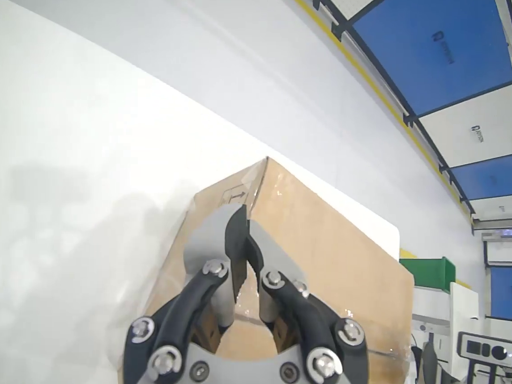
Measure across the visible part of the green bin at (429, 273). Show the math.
True span: about 21.4 cm
Opposite edges: (427, 259), (428, 287)
Apparent span = sqrt((428 - 427)^2 + (287 - 259)^2) = 28 px
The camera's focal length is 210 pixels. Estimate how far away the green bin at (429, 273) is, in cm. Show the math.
Distance = focal length * true span / apparent span = 210 * 21.4 / 28 = 160.5 cm
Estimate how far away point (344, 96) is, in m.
1.78
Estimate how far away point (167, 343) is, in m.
0.06
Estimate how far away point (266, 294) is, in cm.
8.3
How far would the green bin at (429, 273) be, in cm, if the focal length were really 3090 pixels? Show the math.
Distance = focal length * true span / apparent span = 3090 * 21.4 / 28 = 2361.6 cm
